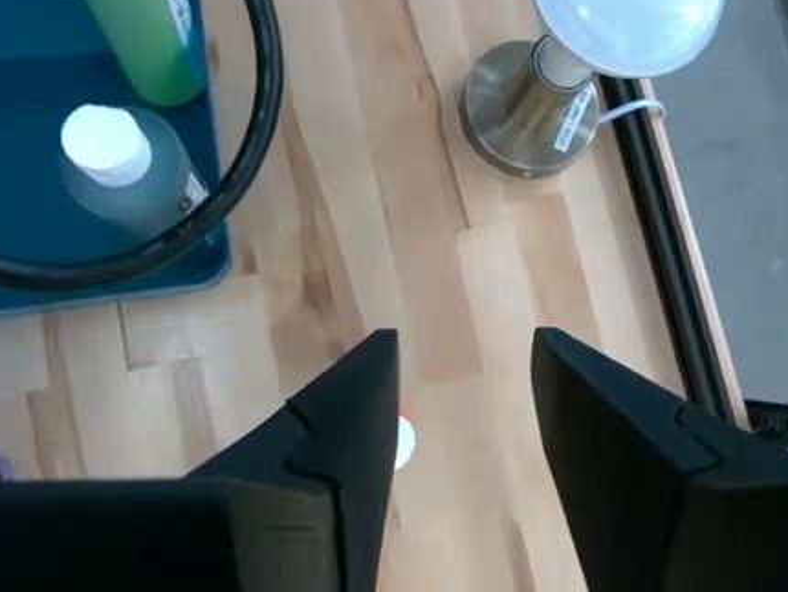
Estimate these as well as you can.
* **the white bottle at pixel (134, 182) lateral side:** Left
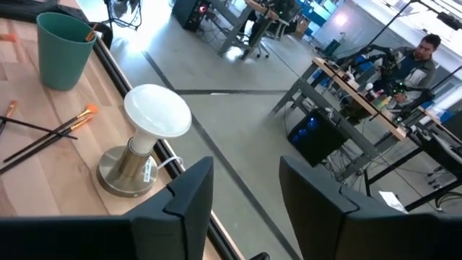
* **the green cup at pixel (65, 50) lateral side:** Left
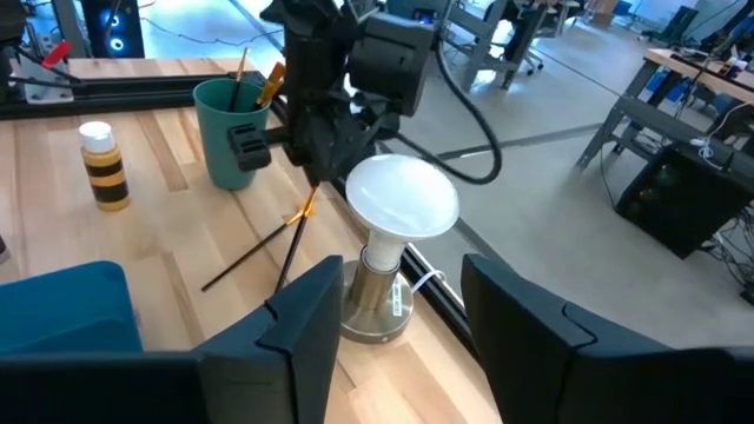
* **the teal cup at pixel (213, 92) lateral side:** Left
